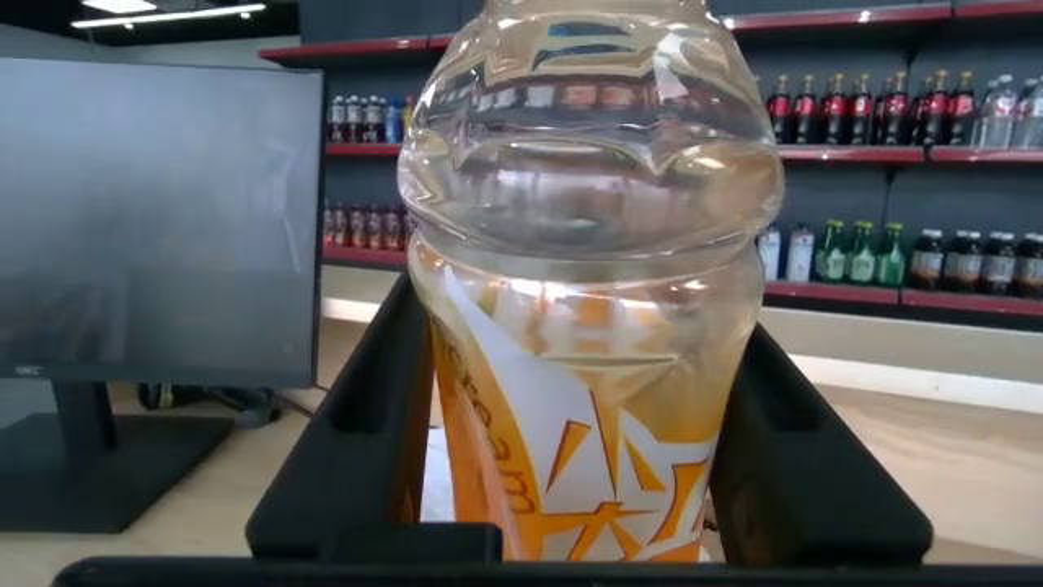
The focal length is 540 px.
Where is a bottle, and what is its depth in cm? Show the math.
Pixel: (962, 100)
Edge pixels: (958, 145), (966, 72)
Apparent size = √((966 − 958)² + (145 − 72)²) = 73 px
Real size ≈ 19.6 cm
Depth = focal length × real size / apparent size = 540 × 19.6 / 73 = 145.0 cm
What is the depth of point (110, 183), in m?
0.477
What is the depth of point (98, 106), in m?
0.471
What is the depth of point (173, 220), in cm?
47.2
